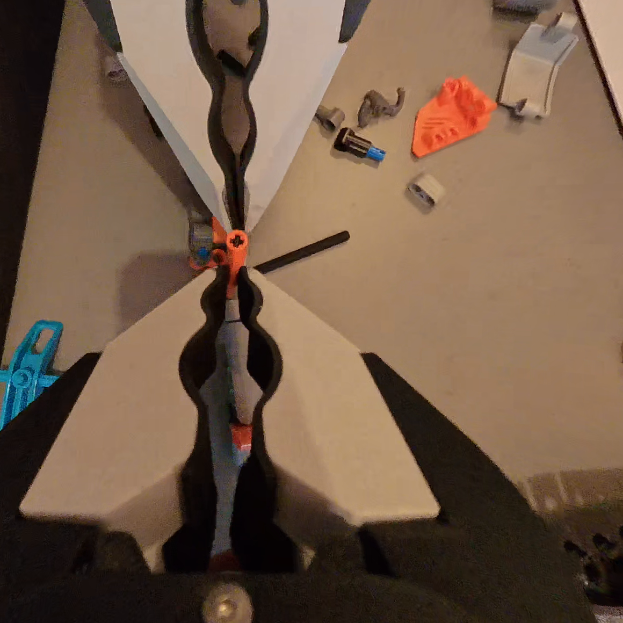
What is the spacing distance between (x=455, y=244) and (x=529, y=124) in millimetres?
76

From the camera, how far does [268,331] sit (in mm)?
101

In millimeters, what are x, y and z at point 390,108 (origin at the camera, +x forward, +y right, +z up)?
(218, 34, 96)

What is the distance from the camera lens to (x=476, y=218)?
0.221m

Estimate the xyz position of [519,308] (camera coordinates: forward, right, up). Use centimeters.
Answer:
(21.5, 8.9, 0.1)

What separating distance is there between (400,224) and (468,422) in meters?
0.092

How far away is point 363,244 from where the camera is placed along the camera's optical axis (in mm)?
206

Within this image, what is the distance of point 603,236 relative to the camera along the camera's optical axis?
232 millimetres

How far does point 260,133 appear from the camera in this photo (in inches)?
4.85

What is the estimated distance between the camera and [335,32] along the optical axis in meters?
0.110

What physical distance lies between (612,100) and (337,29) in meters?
0.202

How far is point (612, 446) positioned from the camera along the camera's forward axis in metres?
0.210

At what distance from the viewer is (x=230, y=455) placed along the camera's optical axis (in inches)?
6.87

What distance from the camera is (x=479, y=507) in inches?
2.77

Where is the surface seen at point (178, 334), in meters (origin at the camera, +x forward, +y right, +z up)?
(0.095, -0.031, -0.006)

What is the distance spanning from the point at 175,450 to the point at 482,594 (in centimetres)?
4.7
